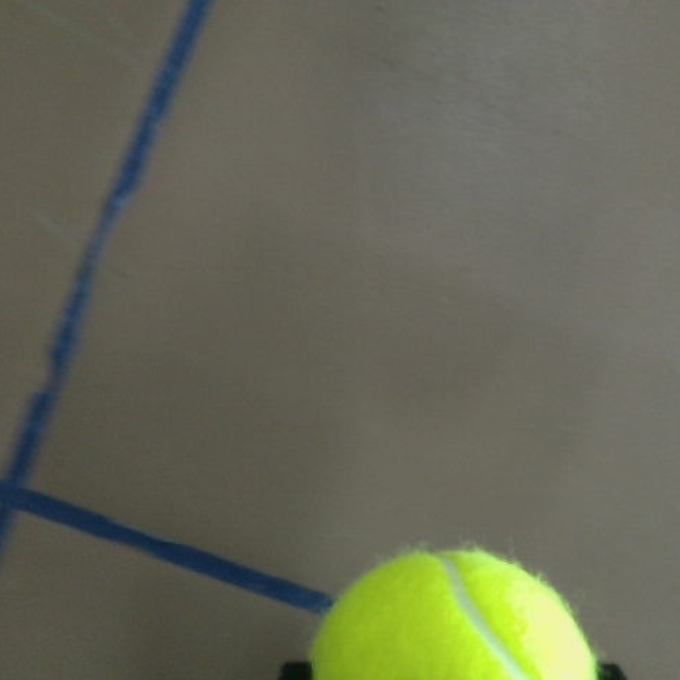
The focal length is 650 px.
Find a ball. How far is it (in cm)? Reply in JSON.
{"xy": [456, 615], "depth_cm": 14.5}
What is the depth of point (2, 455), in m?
0.29
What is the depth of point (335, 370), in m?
0.30
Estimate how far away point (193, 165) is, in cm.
30.0
